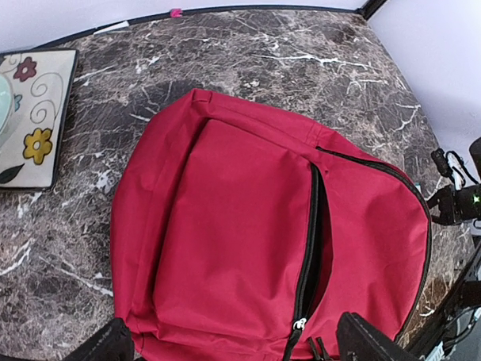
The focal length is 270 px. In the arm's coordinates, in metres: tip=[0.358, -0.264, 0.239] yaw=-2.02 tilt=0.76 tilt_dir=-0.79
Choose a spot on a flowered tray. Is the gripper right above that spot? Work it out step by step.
Flowered tray: pixel (31, 117)
Going straight down, the gripper lands at: (181, 293)
Gap right in the picture ≈ -0.208 m
Gap up in the picture ≈ 0.198 m
Picture right, in the arm's axes = (cos(yaw), sin(yaw)) = (cos(-2.02), sin(-2.02)) = (-0.434, -0.901)
Picture up, in the arm's axes = (-sin(yaw), cos(yaw)) = (0.901, -0.434)
Move = gap right × picture right + gap up × picture up = -0.208 × (-0.434, -0.901) + 0.198 × (0.901, -0.434) = (0.269, 0.101) m
Target = tip + move = (0.358, -0.264) + (0.269, 0.101) = (0.627, -0.163) m
Length of the move = √(0.269² + 0.101²) = 0.287 m
Lined up (within 0.02 m)? 0.287 ≥ 0.02, so no
